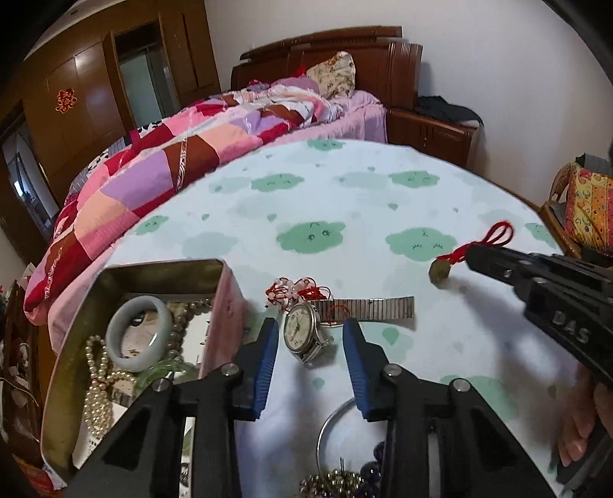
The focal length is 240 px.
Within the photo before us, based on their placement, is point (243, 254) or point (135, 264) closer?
point (135, 264)

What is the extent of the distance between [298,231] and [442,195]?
0.18m

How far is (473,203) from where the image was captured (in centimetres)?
23.2

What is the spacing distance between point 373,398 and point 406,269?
0.475 ft

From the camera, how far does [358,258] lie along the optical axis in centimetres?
20.3

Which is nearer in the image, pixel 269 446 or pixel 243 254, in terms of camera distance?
pixel 269 446

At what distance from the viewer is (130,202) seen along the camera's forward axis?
0.56m

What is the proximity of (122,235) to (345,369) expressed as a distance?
73.7 centimetres

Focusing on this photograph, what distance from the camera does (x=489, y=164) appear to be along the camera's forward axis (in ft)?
3.75

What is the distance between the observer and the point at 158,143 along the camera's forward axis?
2.470ft

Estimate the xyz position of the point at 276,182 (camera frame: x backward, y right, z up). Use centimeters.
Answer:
(-30.3, -4.4, 11.0)

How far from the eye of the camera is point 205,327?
0.549 ft

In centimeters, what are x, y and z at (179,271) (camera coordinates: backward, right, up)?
(-16.9, -10.3, -0.6)

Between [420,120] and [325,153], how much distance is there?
1110 mm

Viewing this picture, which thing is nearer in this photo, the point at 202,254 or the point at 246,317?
the point at 246,317

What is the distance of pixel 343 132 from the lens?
1.00 metres

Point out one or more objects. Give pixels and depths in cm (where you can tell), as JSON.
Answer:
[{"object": "open tin", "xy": [165, 266], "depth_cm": 16.5}, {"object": "red beaded string", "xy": [299, 289]}, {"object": "pearl strand", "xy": [94, 391]}, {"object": "metal band", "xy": [368, 308]}, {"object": "pale jade bangle", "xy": [115, 341]}, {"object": "green bangle", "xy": [161, 374]}]

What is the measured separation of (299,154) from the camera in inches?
13.69
